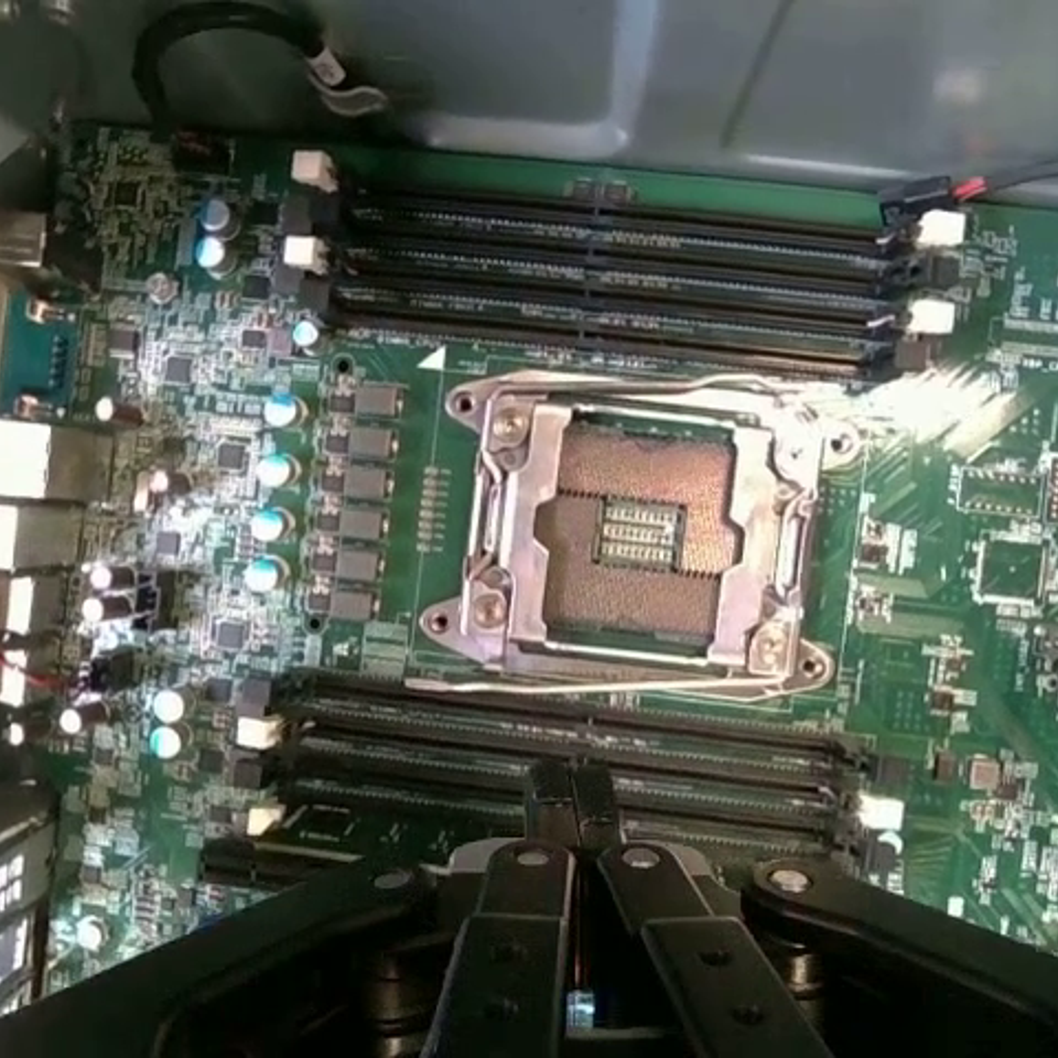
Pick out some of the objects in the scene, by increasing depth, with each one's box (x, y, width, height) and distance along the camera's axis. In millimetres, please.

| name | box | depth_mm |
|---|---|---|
| black RAM slot | [342, 262, 555, 77] | 210 |
| black RAM slot | [335, 306, 551, 73] | 210 |
| black RAM slot | [339, 236, 543, 68] | 210 |
| black RAM slot | [350, 187, 532, 71] | 213 |
| silver cylindrical capacitor | [88, 562, 51, 31] | 214 |
| silver cylindrical capacitor | [57, 699, 55, 37] | 215 |
| silver CPU socket | [421, 373, 436, 326] | 216 |
| black RAM slot | [313, 712, 525, 86] | 216 |
| silver cylindrical capacitor | [150, 685, 46, 40] | 217 |

